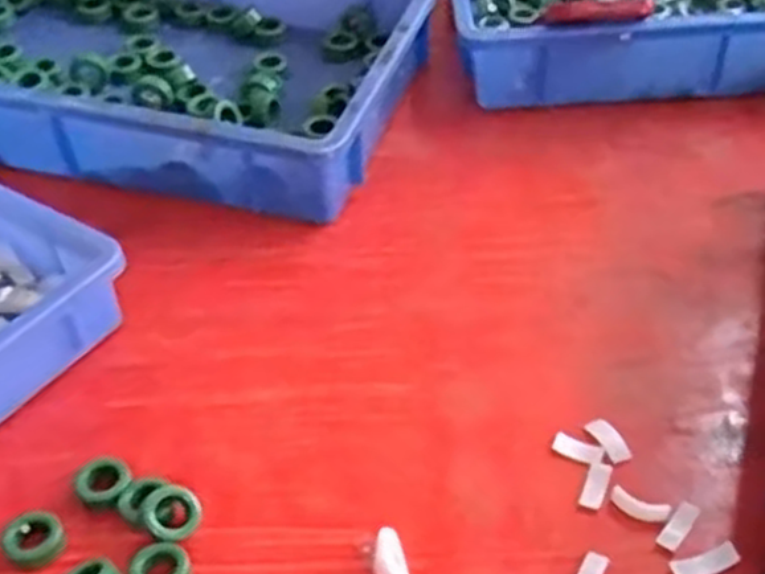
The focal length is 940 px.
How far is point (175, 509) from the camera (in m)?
0.51
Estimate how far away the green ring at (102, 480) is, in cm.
53.7
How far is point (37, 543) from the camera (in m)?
0.51
